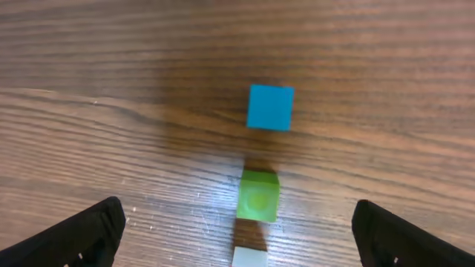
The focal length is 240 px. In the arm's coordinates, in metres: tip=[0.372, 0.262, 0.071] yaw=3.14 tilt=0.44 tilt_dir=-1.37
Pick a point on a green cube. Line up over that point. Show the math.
Green cube: pixel (260, 188)
Going straight down, the gripper lands at: (246, 176)
Gap right in the image: about 0.010 m
Gap up in the image: about -0.007 m
Image right, in the arm's axes = (cos(yaw), sin(yaw)) = (cos(3.14), sin(3.14)) = (-1.000, 0.002)
Image up, in the arm's axes = (-sin(yaw), cos(yaw)) = (-0.002, -1.000)
Move = gap right * image right + gap up * image up = 0.010 * (-1.000, 0.002) + (-0.007) * (-0.002, -1.000) = (-0.010, 0.007) m
Target = tip + move = (0.372, 0.262) + (-0.010, 0.007) = (0.362, 0.269) m
Distance to move = sqrt((-0.010)^2 + 0.007^2) = 0.012 m
Lined up before the move (within 0.02 m)? 0.012 < 0.02, so yes
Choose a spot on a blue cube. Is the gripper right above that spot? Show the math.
Blue cube: pixel (271, 99)
Going straight down, the gripper lands at: (246, 176)
Gap right in the image: about 0.015 m
Gap up in the image: about 0.051 m
Image right, in the arm's axes = (cos(yaw), sin(yaw)) = (cos(3.14), sin(3.14)) = (-1.000, 0.002)
Image up, in the arm's axes = (-sin(yaw), cos(yaw)) = (-0.002, -1.000)
Move = gap right * image right + gap up * image up = 0.015 * (-1.000, 0.002) + 0.051 * (-0.002, -1.000) = (-0.015, -0.051) m
Target = tip + move = (0.372, 0.262) + (-0.015, -0.051) = (0.357, 0.211) m
Distance to move = sqrt((-0.015)^2 + (-0.051)^2) = 0.053 m
Lined up (within 0.02 m)? 0.053 >= 0.02, so no
